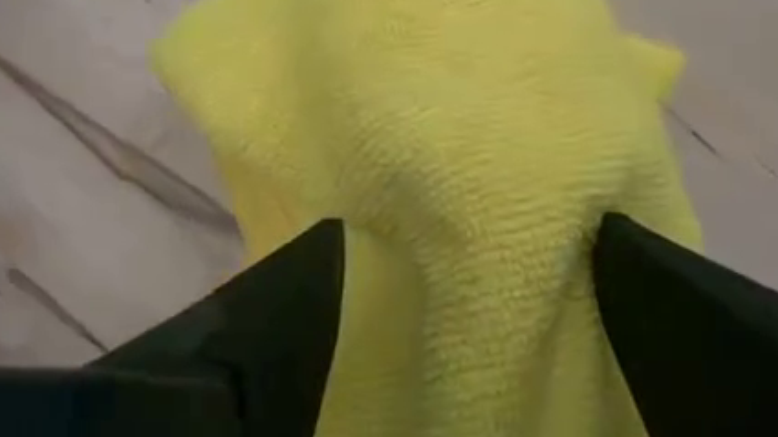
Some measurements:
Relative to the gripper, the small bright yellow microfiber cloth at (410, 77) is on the left.
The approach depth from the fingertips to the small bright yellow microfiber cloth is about one inch.
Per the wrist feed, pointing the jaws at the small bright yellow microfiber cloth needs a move up.
